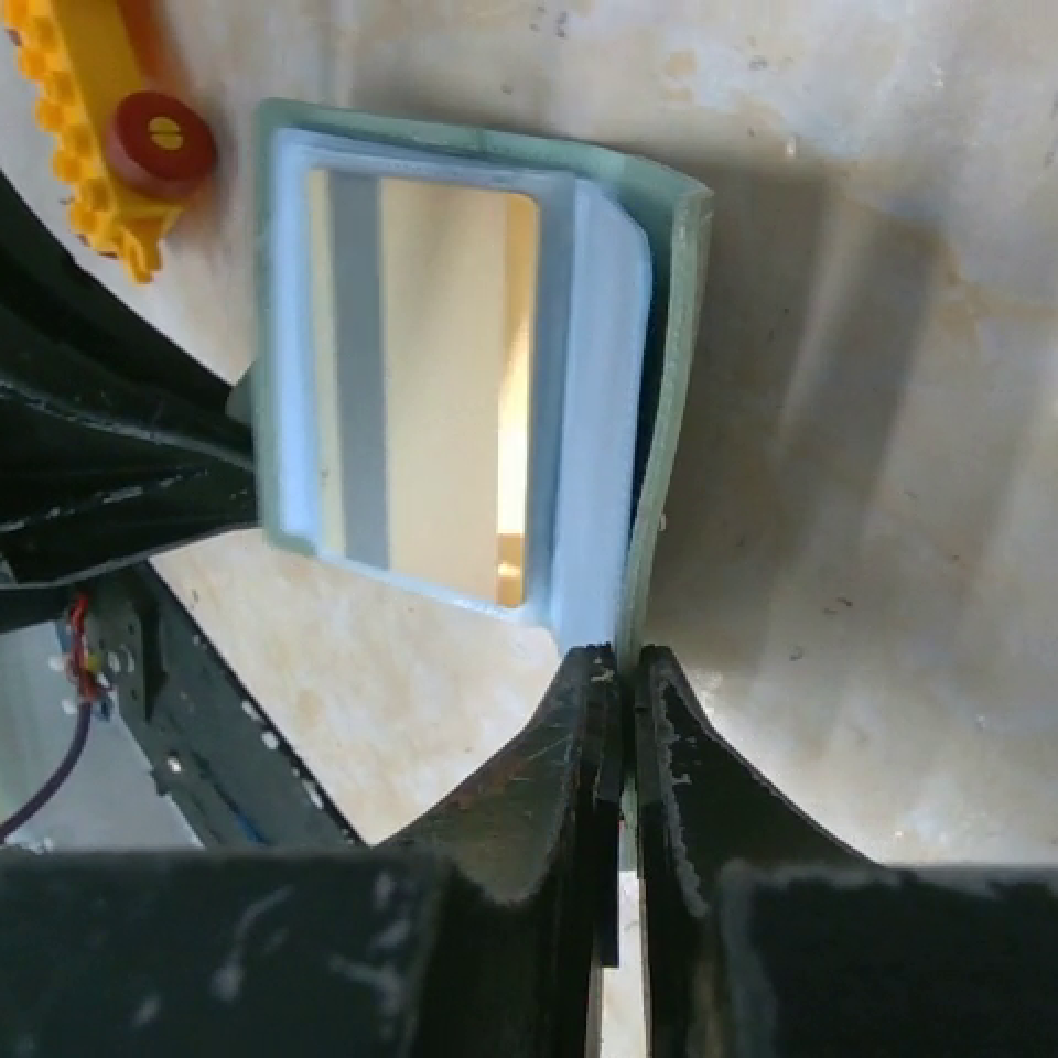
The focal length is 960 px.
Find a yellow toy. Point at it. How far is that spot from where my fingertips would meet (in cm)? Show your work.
Where the fingertips would meet: at (627, 667), depth ≈ 14.9 cm
Yellow toy: at (135, 148), depth ≈ 26.4 cm
Forward = object depth - fingertip depth = 26.4 - 14.9 = 11.5 cm
Right of the fingertips ≈ -14.1 cm
Down from the fingertips ≈ -12.9 cm
Distance = √(forward² + right² + down²) = √(11.5² + (-14.1)² + (-12.9)²) = 22.3 cm
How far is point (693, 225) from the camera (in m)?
0.149
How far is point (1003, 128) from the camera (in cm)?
12.4
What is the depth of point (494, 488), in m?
0.193
